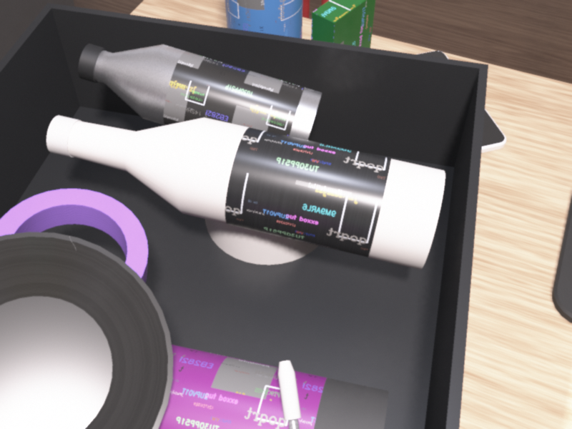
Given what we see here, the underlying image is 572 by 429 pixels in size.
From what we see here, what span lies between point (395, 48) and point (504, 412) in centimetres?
44.2

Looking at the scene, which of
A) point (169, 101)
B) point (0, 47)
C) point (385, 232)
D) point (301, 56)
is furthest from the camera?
point (0, 47)

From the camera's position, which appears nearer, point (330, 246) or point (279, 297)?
point (330, 246)

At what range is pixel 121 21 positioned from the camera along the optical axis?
2.088 feet

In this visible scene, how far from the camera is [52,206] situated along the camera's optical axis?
0.483 m

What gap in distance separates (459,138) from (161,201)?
11.01 inches

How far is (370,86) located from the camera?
62.6cm

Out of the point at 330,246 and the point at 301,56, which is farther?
the point at 301,56

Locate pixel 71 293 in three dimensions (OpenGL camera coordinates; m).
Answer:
(-0.133, -0.049, -0.435)

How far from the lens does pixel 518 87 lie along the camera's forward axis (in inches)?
29.80

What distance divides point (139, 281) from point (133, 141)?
0.145 metres

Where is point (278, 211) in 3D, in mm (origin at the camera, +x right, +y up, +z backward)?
(-5, 2, -507)

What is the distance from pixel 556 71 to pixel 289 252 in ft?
5.453

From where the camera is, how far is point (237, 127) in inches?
20.81

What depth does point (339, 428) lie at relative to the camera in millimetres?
412

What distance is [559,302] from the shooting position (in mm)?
567

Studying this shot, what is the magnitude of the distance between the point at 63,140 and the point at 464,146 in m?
0.327

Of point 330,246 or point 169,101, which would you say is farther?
point 169,101

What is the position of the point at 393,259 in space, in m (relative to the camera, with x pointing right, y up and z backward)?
(0.079, -0.033, -0.516)

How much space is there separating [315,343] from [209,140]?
0.177m

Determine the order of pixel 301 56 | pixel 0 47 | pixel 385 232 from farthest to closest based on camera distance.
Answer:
pixel 0 47 → pixel 301 56 → pixel 385 232

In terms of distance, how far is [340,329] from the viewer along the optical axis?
0.557 metres

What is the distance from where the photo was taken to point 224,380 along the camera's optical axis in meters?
0.434
